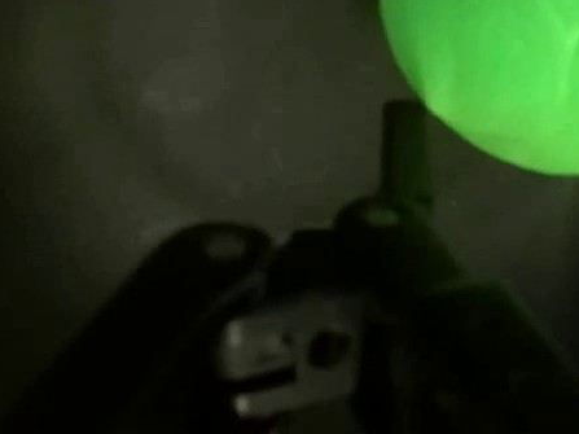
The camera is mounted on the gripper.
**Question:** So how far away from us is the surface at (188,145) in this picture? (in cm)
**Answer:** 18.4

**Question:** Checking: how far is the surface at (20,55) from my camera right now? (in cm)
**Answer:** 15.4

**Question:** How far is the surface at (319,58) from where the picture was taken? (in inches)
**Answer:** 7.1

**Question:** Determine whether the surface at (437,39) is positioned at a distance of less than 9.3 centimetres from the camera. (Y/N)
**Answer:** N.

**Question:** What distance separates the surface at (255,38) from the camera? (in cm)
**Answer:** 17.5

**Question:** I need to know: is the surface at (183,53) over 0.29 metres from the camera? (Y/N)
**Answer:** N.

